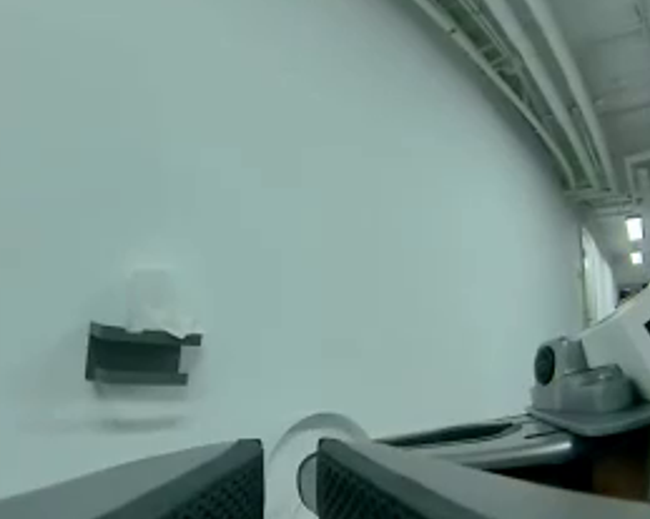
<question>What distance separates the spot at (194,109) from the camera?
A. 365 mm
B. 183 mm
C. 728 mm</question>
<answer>C.</answer>
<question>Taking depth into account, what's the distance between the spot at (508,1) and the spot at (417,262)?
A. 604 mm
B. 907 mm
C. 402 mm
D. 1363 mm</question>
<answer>D.</answer>
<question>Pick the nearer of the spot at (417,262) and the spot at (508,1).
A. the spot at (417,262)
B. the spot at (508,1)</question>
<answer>A.</answer>
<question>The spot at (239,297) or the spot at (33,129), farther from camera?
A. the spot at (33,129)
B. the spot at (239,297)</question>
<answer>B.</answer>
